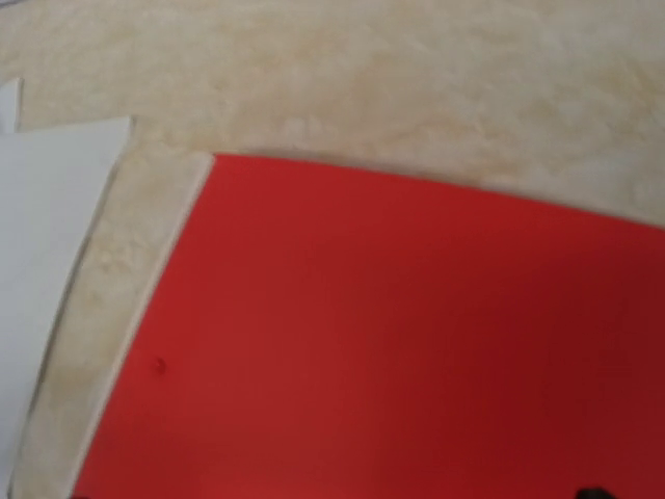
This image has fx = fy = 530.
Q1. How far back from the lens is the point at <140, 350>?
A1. That's 23 centimetres.

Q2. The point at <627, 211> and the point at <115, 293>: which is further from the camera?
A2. The point at <115, 293> lies farther out.

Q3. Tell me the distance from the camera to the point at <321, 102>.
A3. 30 centimetres.

